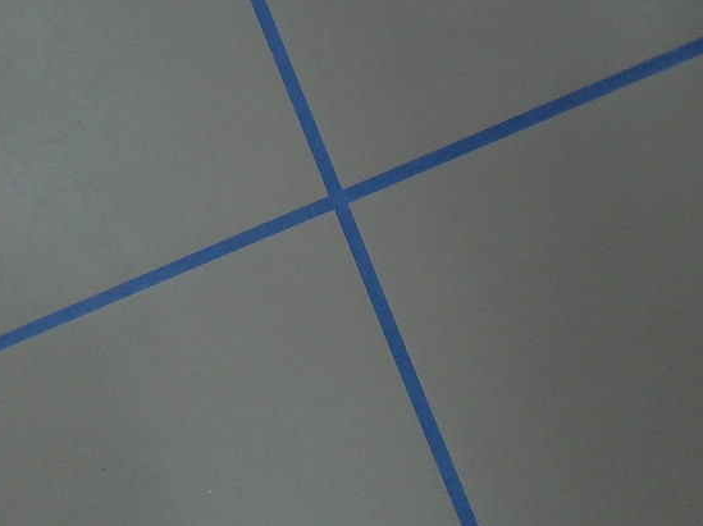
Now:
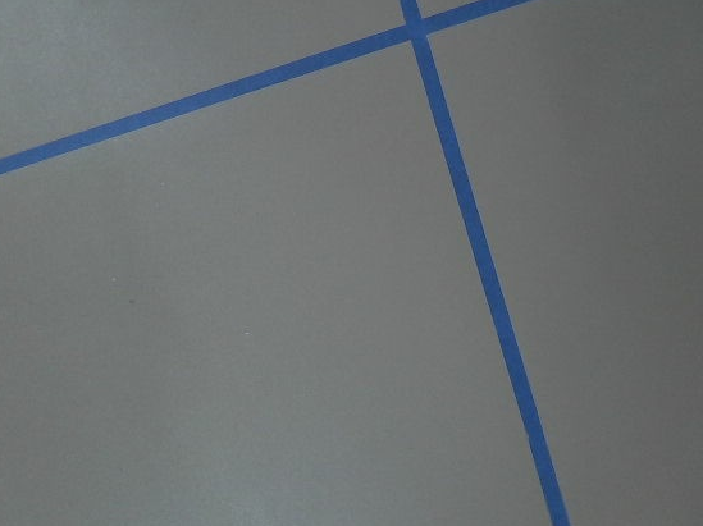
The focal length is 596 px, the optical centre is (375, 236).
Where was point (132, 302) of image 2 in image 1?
[103, 470]
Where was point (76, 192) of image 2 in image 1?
[45, 371]
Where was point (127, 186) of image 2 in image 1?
[91, 362]
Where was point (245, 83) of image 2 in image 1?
[190, 260]
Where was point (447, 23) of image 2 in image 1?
[365, 192]
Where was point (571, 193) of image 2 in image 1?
[494, 337]
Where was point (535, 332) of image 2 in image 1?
[476, 469]
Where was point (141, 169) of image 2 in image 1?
[103, 345]
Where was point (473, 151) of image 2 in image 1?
[400, 305]
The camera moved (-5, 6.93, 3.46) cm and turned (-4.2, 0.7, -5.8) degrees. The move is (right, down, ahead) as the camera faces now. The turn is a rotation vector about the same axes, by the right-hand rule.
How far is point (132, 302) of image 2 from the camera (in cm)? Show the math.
Same point in image 1: (103, 470)
Lens distortion: small
With the camera's turn undone = (103, 470) rotated by (4.2, -0.7, 5.8) degrees = (81, 394)
Disparity in y = 394 - 302 = 92 px
Pixels from centre = 394 - 236 = 158 px
Depth = (focal length * move down - pixels from centre * move ahead) / disparity = (596 * 6.93 - 158 * 3.46) / 92 = (4130.28 - 546.68) / 92 = 3583.6 / 92 = 39.0 cm
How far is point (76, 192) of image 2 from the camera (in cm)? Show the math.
Same point in image 1: (45, 371)
Lens distortion: small
With the camera's turn undone = (45, 371) rotated by (4.2, -0.7, 5.8) degrees = (30, 293)
Disparity in y = 293 - 192 = 101 px
Pixels from centre = 293 - 236 = 57 px
Depth = (focal length * move down - pixels from centre * move ahead) / disparity = (596 * 6.93 - 57 * 3.46) / 101 = (4130.28 - 197.22) / 101 = 3933.06 / 101 = 38.9 cm
